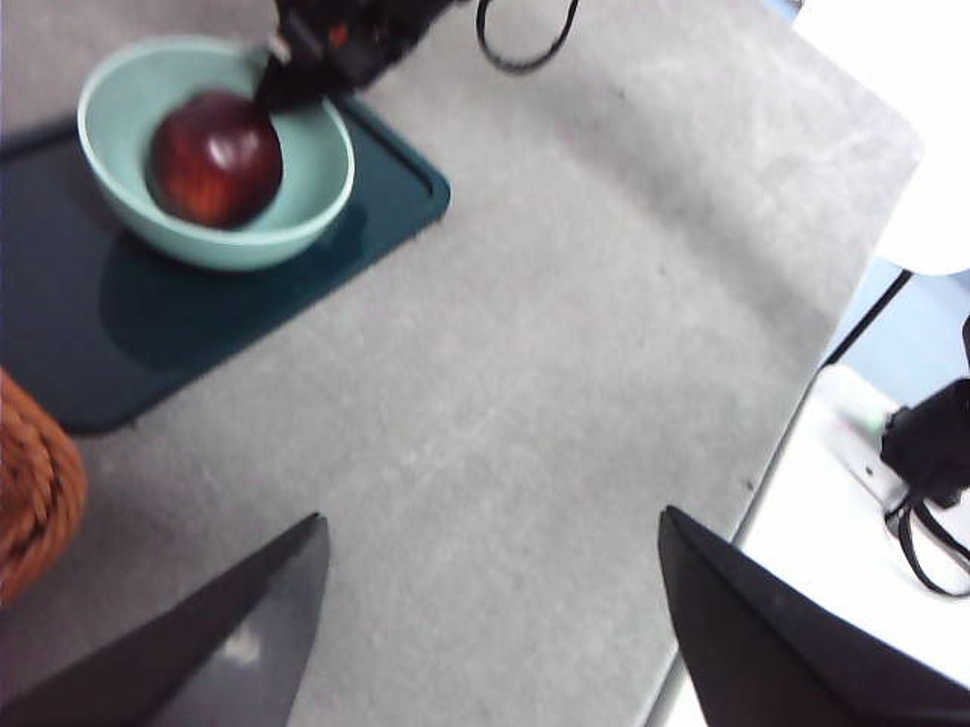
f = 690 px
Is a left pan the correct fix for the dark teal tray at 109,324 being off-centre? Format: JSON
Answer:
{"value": "yes"}
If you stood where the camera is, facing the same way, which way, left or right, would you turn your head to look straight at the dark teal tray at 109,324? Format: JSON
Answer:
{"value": "left"}
